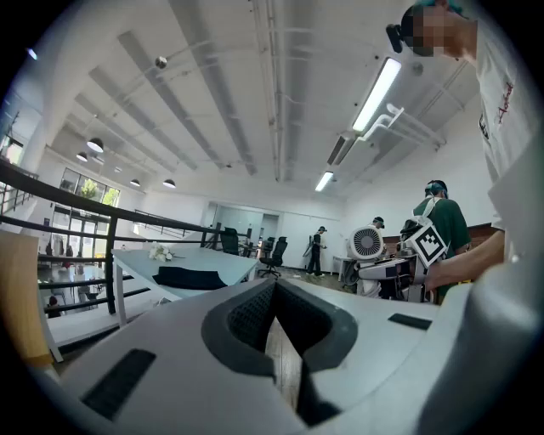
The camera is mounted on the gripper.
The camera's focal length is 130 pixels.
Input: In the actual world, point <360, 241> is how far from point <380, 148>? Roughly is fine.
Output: About 3.3m, straight-line.
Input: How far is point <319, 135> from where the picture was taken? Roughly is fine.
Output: It's 2.7m away.
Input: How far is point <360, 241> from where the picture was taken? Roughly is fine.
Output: About 0.2m.
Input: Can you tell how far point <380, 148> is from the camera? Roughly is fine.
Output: Somewhere near 2.1m.
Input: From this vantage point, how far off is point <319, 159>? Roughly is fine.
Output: Roughly 3.5m.
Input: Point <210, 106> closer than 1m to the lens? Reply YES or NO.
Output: NO
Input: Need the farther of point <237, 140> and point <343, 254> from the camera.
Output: It's point <343, 254>.
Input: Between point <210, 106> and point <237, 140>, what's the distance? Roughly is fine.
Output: Best guess: 1.2m.
